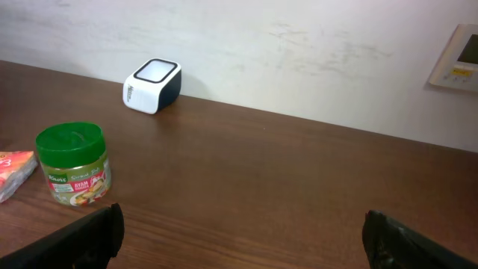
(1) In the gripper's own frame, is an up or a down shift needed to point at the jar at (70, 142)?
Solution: Down
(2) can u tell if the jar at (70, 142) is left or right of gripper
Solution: Left
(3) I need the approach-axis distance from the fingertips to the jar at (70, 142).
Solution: 16.6 centimeters
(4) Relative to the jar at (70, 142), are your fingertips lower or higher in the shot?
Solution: Lower
